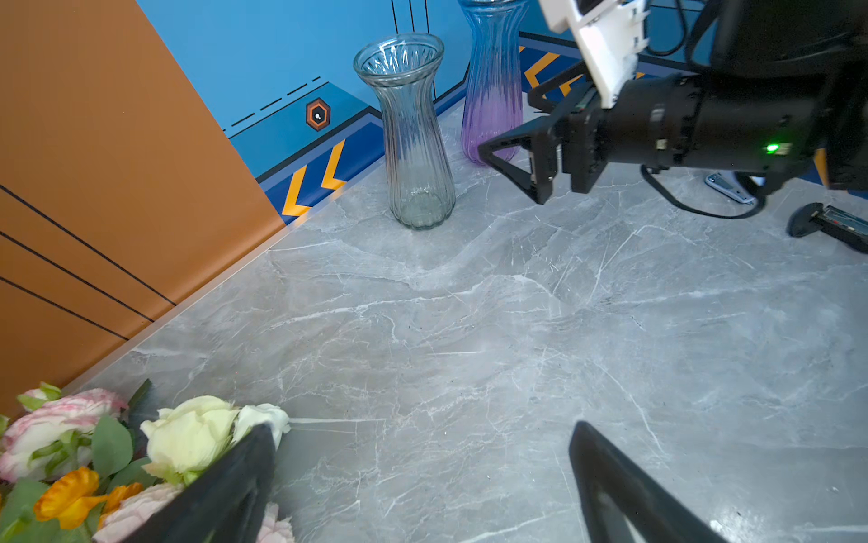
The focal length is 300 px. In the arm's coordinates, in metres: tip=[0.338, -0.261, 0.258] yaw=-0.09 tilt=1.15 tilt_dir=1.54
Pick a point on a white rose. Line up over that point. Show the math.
White rose: pixel (188, 438)
Going straight down, the gripper lands at: (460, 496)
Error right in the image ~ -0.234 m
Error up in the image ~ 0.039 m
Image right, in the arm's axes = (cos(yaw), sin(yaw)) = (cos(-0.09), sin(-0.09)) = (0.996, -0.090)
Image up, in the arm's axes = (-sin(yaw), cos(yaw)) = (0.090, 0.996)
Move = error right * image right + error up * image up = -0.234 * (0.996, -0.090) + 0.039 * (0.090, 0.996) = (-0.230, 0.060) m
Target = tip + move = (0.338, -0.261) + (-0.230, 0.060) = (0.108, -0.201) m
Length of the move = sqrt((-0.230)**2 + 0.060**2) = 0.238 m
Lined up before moving (within 0.02 m)? 0.238 >= 0.02, so no
